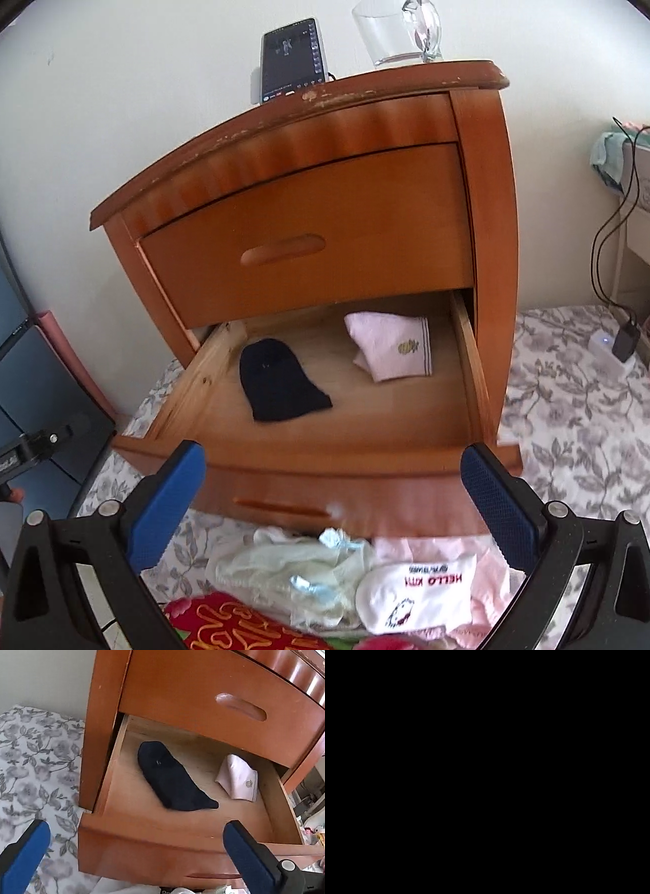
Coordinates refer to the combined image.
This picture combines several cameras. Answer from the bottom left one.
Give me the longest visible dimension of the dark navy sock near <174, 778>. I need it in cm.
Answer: about 15.1 centimetres
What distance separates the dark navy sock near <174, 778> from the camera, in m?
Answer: about 0.356 metres
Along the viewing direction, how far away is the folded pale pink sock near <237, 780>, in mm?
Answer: about 368 millimetres
